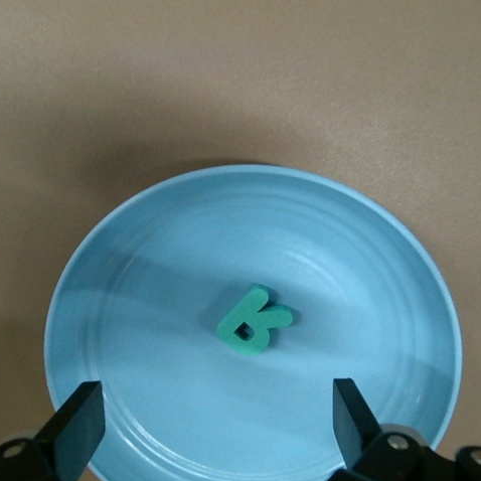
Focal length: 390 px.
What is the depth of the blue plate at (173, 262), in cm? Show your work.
Physical size: about 18.8 cm
Edge pixels: (46, 324), (458, 324)
Apparent size = 458 - 46 = 412 px
Depth = focal length * physical size / apparent size = 390 * 18.8 / 412 = 17.8 cm
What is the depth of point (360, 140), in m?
0.18
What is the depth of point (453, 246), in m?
0.19
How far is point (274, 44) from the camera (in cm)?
17.5
